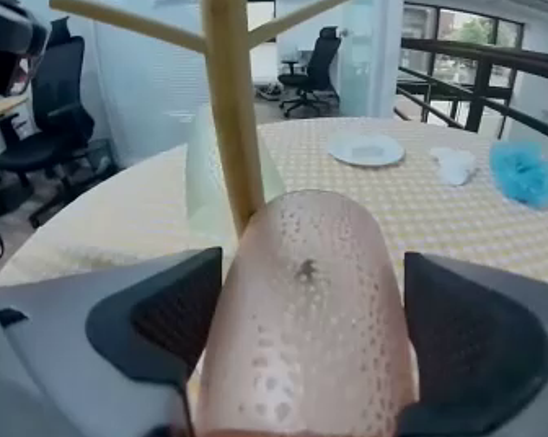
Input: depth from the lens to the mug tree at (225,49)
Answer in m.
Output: 0.086
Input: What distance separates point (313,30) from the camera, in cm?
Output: 339.1
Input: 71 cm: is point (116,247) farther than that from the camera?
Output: No.
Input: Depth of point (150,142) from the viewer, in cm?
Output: 184.6
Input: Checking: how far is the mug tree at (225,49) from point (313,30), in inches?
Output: 181.7
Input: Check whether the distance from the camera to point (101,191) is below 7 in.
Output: No.
